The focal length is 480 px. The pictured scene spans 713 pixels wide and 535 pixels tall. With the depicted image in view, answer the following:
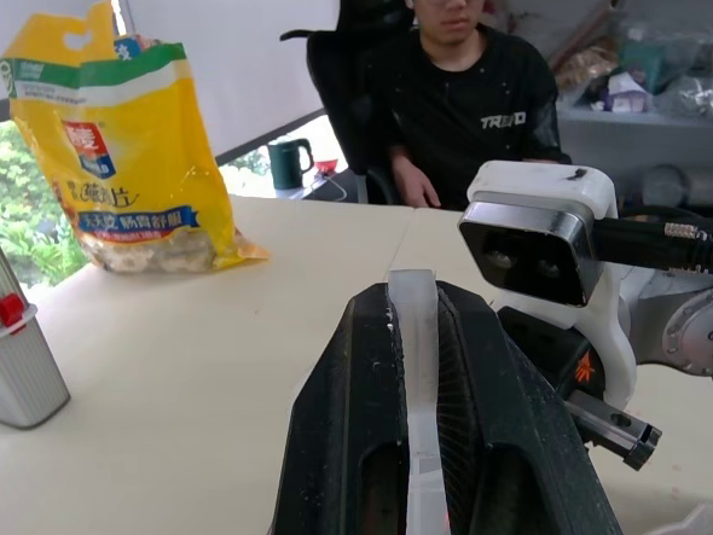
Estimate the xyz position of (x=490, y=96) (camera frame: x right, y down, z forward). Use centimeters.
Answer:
(27.6, -35.6, 97.8)

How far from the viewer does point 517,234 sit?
15.2cm

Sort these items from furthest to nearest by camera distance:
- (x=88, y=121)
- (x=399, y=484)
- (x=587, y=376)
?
(x=88, y=121)
(x=587, y=376)
(x=399, y=484)

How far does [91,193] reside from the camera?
19.75 inches

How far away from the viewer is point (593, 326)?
0.180 meters

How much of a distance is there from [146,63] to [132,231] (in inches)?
6.88

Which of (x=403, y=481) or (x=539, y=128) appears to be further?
(x=539, y=128)

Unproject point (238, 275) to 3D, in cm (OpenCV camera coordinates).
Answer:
(-13.9, 1.0, 56.6)

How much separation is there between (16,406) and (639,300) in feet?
1.403

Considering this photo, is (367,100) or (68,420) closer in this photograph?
(68,420)

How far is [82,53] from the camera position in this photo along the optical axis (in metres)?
0.456

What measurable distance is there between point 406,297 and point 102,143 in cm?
47.2

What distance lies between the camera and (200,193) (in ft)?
1.734

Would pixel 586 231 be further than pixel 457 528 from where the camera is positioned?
Yes

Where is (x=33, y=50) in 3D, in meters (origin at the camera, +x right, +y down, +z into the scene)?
(-0.327, -0.221, 0.478)

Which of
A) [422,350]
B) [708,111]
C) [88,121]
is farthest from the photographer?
[708,111]

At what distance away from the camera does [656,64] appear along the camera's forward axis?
1309 millimetres

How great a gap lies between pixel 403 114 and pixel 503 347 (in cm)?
101.6

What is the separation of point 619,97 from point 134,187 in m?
1.342

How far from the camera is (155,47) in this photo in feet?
1.495

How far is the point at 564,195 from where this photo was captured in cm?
14.5

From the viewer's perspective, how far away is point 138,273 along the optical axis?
0.573m
